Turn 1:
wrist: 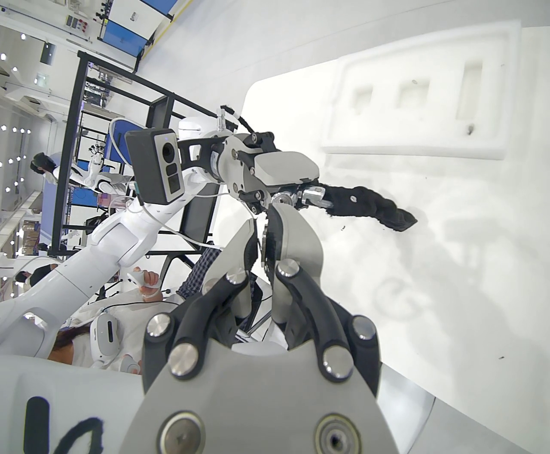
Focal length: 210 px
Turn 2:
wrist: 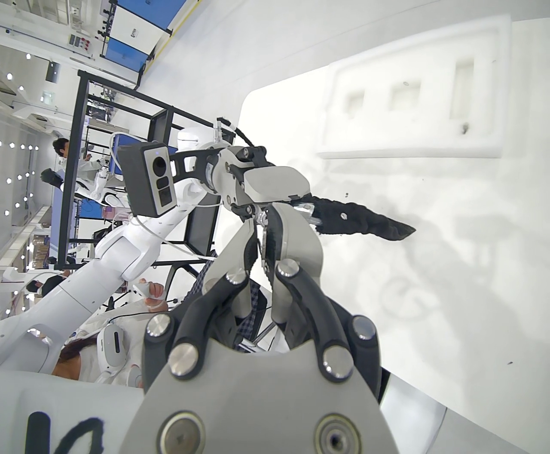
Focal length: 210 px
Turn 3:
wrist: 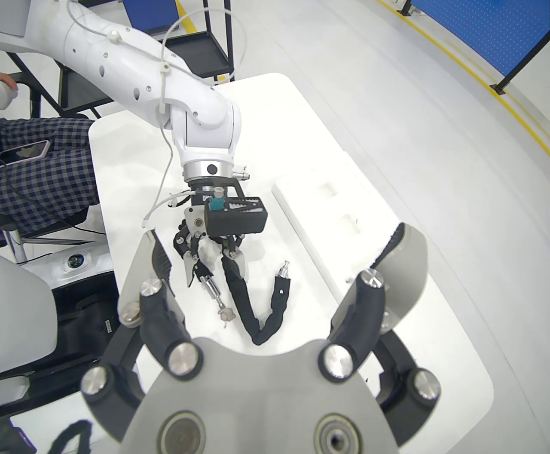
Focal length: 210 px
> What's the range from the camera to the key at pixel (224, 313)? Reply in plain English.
The camera is separated from the key at pixel (224, 313) by 383 millimeters.
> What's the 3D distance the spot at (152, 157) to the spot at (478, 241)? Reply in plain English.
The straight-line distance between the spot at (152, 157) and the spot at (478, 241) is 1696 millimeters.
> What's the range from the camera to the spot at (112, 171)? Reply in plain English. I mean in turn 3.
The distance from the camera to the spot at (112, 171) is 477 millimeters.
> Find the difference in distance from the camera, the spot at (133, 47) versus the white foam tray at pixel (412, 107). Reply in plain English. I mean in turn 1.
Compared with the white foam tray at pixel (412, 107), the spot at (133, 47) is farther from the lens by 3828 millimeters.
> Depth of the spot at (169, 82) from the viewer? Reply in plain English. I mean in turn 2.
The distance from the camera to the spot at (169, 82) is 3180 millimeters.
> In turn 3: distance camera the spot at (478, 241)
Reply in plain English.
The spot at (478, 241) sits 1120 millimeters from the camera.
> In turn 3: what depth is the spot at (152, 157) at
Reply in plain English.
The range from the camera to the spot at (152, 157) is 500 millimeters.
